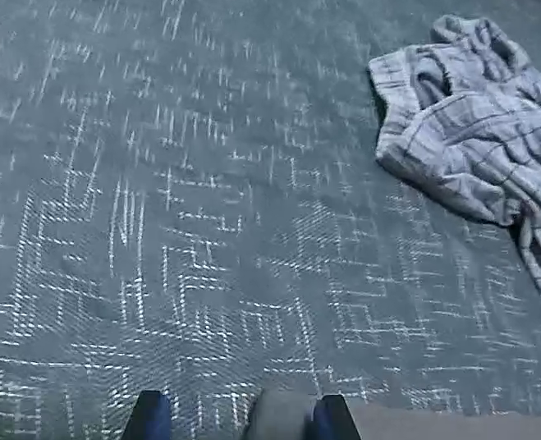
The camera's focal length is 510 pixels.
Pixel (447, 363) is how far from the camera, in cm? 18 centimeters
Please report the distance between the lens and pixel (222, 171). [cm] 19 centimeters
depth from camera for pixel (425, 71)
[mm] 259 millimeters
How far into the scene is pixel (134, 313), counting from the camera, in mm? 141 millimeters
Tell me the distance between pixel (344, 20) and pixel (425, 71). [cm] 8 centimeters
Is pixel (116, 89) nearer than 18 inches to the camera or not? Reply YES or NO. YES
